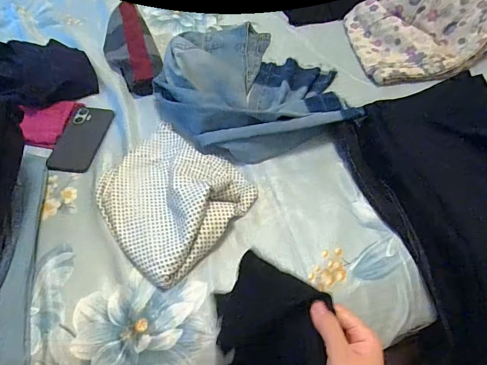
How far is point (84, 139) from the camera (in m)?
0.711
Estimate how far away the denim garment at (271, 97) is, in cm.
73.9
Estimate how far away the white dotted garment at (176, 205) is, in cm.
60.7
